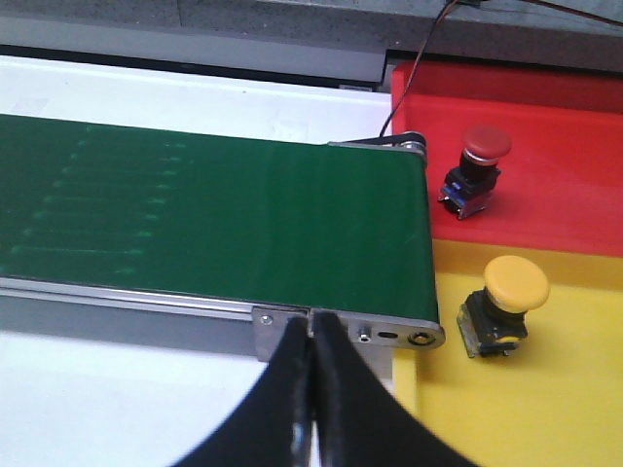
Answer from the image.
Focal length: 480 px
toward the yellow button at pixel (516, 282), the camera-relative depth direction for the red tray at pixel (557, 199): closer
Sliding the yellow tray at pixel (539, 406) over to the yellow button at pixel (516, 282) would move it in the image in this vertical direction: up.
The move from the red tray at pixel (557, 199) to the red button at pixel (488, 141) in camera left/right, up/down and forward/back is 8.7 cm left, 4.2 cm up and 6.8 cm back.
